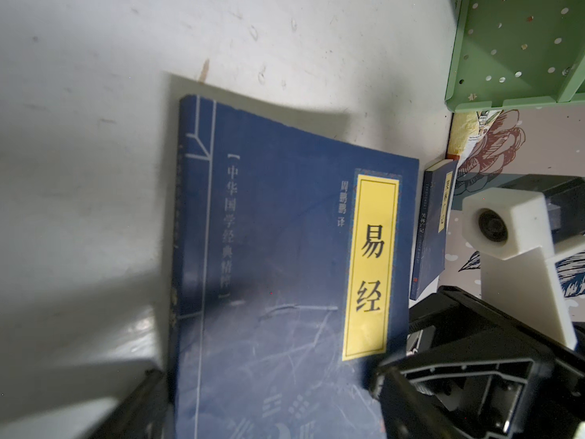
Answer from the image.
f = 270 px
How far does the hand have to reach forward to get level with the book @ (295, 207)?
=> Roughly 0.044 meters.
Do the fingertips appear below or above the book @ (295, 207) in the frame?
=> The fingertips appear below the book @ (295, 207) in the frame.
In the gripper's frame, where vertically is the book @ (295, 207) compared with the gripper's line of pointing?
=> Looks like 0.045 meters up.
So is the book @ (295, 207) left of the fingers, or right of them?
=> My answer: right.
